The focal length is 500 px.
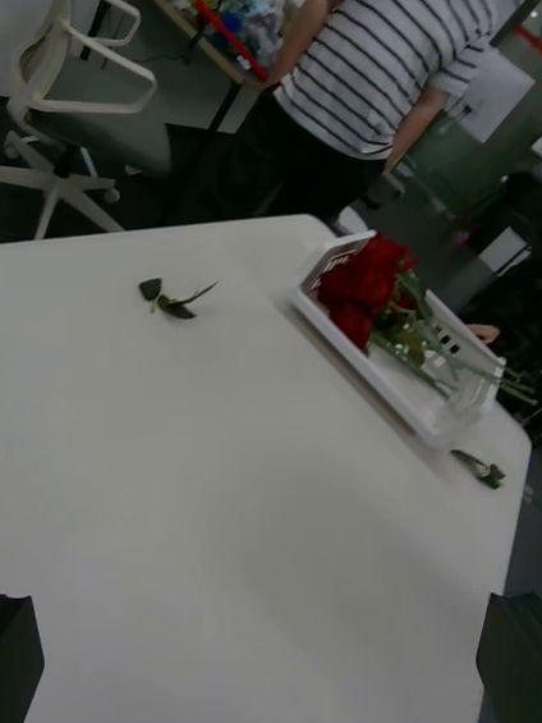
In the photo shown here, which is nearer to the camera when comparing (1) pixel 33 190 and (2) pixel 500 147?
(1) pixel 33 190

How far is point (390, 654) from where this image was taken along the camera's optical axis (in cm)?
51.3

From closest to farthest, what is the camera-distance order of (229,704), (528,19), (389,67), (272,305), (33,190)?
(229,704) < (272,305) < (389,67) < (33,190) < (528,19)

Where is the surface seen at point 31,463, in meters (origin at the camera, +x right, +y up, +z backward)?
(-0.204, -0.087, -0.423)

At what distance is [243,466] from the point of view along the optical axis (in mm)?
562

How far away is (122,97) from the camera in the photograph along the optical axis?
1.502 metres

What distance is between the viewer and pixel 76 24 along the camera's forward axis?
2.064 metres

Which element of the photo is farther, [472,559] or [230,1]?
[230,1]

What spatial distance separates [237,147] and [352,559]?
3.977 feet

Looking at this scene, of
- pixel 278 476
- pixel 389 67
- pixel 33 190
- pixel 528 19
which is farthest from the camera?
pixel 528 19

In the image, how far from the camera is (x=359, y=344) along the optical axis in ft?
2.758

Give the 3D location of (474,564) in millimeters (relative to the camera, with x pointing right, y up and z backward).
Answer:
(281, -281, -694)

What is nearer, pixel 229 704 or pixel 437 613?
pixel 229 704

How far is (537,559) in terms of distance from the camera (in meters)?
2.283

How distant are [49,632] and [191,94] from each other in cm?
298.9

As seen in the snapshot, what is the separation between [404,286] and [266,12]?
1.907 meters

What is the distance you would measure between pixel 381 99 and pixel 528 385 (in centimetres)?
81.8

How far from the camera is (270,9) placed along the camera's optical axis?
2.194 metres

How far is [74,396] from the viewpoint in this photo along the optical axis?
492mm

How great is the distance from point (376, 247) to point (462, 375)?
32.6 cm

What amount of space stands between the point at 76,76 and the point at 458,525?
1.497m

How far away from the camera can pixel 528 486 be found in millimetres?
2706

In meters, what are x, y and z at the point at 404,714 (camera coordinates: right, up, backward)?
(0.127, -0.337, -0.477)
